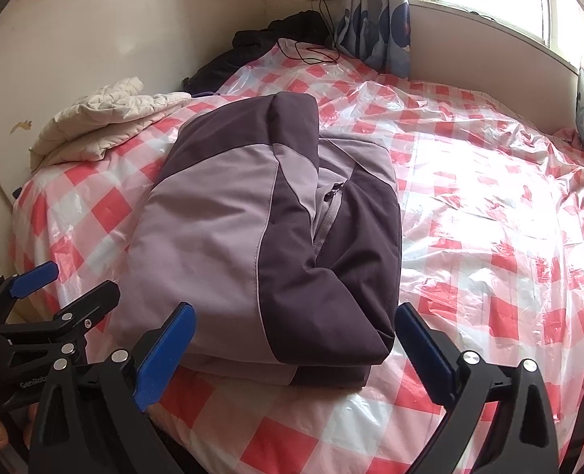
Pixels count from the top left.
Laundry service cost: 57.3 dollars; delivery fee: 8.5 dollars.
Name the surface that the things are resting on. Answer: They are on a red-and-white patterned cloth, like a bedspread.
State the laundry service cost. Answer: 57.3 dollars
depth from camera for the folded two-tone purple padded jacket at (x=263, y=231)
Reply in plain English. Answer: 19.0cm, roughly.
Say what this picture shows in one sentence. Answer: A folded, padded two-tone purple garment lies on red-and-white patterned fabric, with black and blue gripper fingers reaching in from the lower edge.
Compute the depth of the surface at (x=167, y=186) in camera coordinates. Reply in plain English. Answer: It's 24.3cm away.
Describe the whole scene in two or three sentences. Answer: A puffy garment in lighter and darker purple is folded up on a red-and-white patterned cloth. A cream-coloured bundle of fabric and some dark fabric lie toward the back, near a pale wall. Black gripper parts with blue pads are visible at the bottom left and bottom right.
